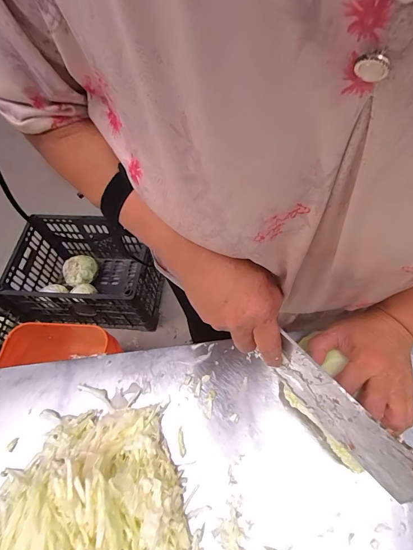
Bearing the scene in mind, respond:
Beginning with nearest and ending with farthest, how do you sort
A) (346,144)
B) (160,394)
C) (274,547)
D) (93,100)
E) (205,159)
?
(346,144) → (205,159) → (93,100) → (274,547) → (160,394)

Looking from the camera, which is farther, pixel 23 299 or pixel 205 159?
pixel 23 299

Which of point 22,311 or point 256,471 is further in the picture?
point 22,311

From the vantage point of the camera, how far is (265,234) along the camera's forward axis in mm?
221

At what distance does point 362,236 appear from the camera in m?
0.211

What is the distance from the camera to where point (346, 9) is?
0.422ft

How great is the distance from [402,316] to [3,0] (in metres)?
0.404

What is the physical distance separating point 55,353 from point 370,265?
1080 millimetres

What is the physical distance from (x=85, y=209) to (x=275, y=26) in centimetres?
118.3

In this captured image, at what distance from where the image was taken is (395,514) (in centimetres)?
30.6

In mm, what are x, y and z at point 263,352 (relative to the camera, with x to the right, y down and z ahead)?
(50, 69, 279)

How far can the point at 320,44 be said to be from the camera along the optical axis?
14.1 cm

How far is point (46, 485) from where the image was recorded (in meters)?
0.310

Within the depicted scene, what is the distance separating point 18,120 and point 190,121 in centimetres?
19.6

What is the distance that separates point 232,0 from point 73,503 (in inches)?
15.28

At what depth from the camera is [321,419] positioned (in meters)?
0.311

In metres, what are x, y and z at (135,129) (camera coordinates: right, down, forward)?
(-0.045, -0.094, 0.214)

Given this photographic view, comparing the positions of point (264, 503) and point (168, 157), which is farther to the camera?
point (264, 503)

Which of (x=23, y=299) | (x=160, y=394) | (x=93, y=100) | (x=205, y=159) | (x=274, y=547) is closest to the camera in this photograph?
(x=205, y=159)

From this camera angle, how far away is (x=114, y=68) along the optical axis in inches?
7.46

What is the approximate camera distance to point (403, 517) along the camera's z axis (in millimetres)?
305

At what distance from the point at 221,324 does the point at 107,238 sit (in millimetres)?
1136

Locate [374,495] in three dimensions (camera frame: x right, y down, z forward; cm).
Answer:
(17.5, 23.0, 31.6)
